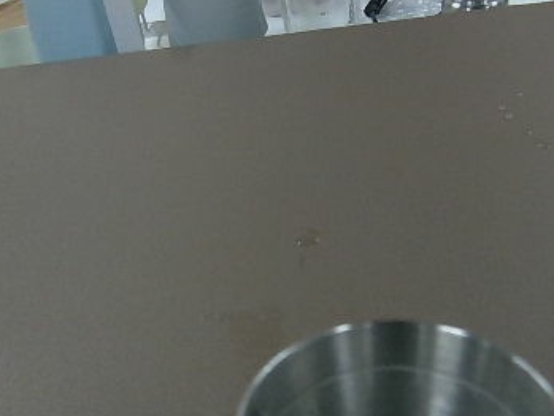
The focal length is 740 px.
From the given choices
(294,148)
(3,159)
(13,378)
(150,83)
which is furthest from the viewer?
(150,83)

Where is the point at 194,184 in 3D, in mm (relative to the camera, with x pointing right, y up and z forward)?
(-41, 11, 372)

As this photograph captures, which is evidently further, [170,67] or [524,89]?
[170,67]

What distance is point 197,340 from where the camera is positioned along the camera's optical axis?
11.42 inches

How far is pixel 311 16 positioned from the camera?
1.752ft

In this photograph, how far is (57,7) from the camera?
0.525 meters

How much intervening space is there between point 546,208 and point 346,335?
0.542 ft

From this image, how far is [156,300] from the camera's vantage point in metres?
0.311

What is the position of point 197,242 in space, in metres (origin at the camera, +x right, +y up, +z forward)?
(-0.036, -0.015, 0.337)

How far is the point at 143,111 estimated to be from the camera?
0.436 meters

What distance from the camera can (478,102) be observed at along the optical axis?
39.3 cm

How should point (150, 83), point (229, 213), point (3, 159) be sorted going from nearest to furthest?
1. point (229, 213)
2. point (3, 159)
3. point (150, 83)

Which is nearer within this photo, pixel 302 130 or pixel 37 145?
pixel 302 130

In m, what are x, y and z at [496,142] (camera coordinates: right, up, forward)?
(0.109, 0.033, 0.362)

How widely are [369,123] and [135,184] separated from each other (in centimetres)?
12.5

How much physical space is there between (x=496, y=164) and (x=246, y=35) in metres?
0.251

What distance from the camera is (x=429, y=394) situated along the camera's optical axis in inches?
7.49

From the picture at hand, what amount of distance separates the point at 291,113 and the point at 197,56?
0.102 meters

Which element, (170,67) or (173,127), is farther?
(170,67)

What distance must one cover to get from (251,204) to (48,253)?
0.313 feet

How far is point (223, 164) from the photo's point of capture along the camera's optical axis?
1.257 ft

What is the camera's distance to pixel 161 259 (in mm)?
331

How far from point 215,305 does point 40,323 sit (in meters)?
0.073
